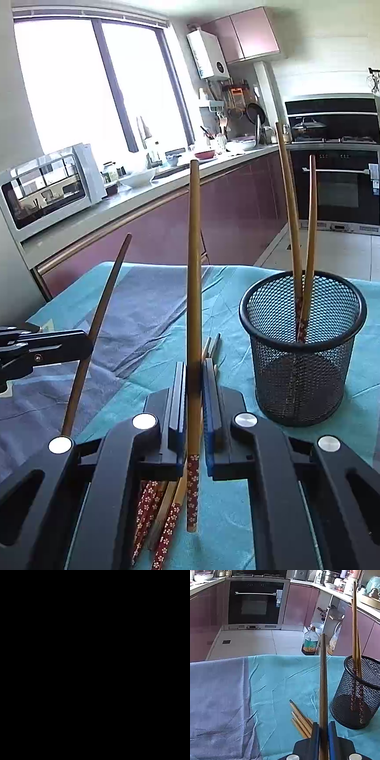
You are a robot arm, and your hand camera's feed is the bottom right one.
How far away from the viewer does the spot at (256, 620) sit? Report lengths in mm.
2363 mm
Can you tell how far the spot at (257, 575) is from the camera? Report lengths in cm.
207.3 cm
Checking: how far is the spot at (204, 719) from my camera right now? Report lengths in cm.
22.6 cm
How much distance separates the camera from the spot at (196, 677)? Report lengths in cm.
30.0 cm
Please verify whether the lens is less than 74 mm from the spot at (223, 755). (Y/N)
N
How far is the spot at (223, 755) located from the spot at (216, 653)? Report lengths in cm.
178.0 cm
